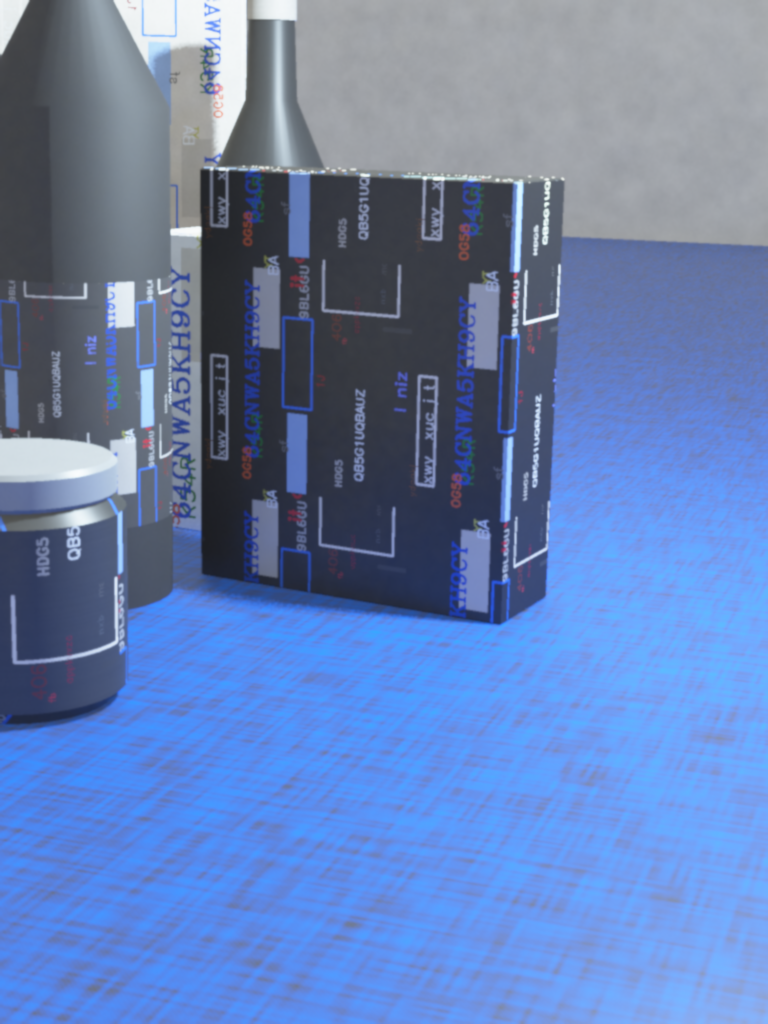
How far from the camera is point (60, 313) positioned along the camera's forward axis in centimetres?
77.8

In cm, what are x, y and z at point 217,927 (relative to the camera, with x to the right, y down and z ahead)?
(-4.9, 12.2, 50.7)

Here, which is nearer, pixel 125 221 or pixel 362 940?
pixel 362 940

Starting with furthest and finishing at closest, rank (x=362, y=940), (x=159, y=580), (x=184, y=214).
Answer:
(x=184, y=214) > (x=159, y=580) > (x=362, y=940)

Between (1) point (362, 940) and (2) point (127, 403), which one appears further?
(2) point (127, 403)

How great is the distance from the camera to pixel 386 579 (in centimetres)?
83.2

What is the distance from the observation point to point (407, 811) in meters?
0.59

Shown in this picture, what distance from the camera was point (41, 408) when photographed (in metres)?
0.79

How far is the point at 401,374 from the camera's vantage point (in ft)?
2.65

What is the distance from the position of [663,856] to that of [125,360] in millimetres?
360

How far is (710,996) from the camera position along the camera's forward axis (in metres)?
0.47

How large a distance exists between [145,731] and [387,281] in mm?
253

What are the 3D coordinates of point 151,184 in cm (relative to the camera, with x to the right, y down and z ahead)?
(-10.6, -14.9, 78.6)

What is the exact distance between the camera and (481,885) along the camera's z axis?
21.20 inches

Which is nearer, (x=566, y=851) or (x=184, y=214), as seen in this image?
(x=566, y=851)

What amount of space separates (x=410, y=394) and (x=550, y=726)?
19.7cm

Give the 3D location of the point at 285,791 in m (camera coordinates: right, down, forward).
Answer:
(-0.035, 0.099, 0.608)

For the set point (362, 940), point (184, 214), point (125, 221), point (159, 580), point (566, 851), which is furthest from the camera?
point (184, 214)

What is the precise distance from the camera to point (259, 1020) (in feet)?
1.50

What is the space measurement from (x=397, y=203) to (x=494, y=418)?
4.25 inches

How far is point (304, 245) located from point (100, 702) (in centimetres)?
25.4

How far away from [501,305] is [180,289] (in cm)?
23.7

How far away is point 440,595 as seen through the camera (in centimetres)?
82.0
